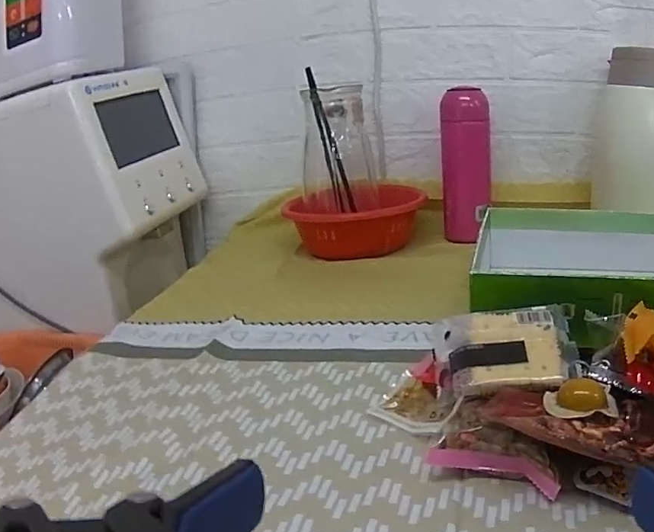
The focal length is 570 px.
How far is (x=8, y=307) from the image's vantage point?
0.80 meters

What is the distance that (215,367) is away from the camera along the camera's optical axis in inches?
18.48

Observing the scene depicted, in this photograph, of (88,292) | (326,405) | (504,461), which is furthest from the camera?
(88,292)

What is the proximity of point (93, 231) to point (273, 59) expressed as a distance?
0.35 meters

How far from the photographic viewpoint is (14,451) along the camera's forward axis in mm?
377

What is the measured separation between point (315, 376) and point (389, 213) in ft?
0.92

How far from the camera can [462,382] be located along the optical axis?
0.33 meters

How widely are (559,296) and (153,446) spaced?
31.3 cm

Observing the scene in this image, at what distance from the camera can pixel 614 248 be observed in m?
0.56

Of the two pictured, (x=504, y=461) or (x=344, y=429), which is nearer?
(x=504, y=461)

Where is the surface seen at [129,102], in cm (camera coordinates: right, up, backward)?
(-28.6, 23.0, -74.7)

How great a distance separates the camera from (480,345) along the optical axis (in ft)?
1.13

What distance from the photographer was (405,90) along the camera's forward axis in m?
0.77

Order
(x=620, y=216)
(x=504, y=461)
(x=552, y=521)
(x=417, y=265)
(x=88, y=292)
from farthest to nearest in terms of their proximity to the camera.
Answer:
(x=88, y=292), (x=417, y=265), (x=620, y=216), (x=504, y=461), (x=552, y=521)

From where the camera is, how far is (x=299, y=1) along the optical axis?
0.77 meters

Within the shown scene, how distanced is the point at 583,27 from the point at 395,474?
64.9cm

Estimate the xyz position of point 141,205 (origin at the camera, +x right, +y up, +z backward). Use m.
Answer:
(-0.248, 0.082, -0.722)

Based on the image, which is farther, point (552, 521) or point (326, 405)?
point (326, 405)

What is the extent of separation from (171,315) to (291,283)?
0.14 meters

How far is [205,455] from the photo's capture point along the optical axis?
35.1cm

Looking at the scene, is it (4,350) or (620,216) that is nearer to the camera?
(620,216)

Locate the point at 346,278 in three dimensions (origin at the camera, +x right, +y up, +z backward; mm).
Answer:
(22, -14, -632)

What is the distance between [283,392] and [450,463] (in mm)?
161
